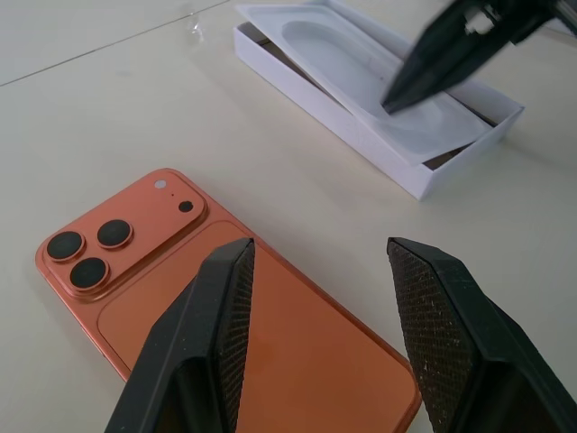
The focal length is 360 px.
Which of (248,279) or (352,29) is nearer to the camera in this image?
(248,279)

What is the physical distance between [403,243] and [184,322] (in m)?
0.06

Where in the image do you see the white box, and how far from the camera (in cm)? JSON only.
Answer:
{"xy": [361, 136], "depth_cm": 20.4}

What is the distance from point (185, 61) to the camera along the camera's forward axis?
0.862 feet

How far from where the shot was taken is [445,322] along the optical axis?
6.6 centimetres

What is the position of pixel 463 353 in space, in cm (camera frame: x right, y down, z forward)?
(3.0, 2.3, 6.0)

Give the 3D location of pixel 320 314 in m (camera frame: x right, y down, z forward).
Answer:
(0.012, 0.037, 0.137)

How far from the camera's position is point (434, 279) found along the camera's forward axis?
0.07 m

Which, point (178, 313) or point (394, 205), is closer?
point (178, 313)

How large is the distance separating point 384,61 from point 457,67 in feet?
0.26

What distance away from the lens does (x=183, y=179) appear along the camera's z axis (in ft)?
0.60

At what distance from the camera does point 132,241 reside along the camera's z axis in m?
0.16

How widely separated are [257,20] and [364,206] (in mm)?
147

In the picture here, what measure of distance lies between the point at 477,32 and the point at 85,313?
0.21 meters

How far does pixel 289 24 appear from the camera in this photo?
24.6 centimetres

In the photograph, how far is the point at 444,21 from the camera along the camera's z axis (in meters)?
0.17

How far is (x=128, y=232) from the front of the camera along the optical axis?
0.518 feet

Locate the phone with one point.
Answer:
(297, 343)
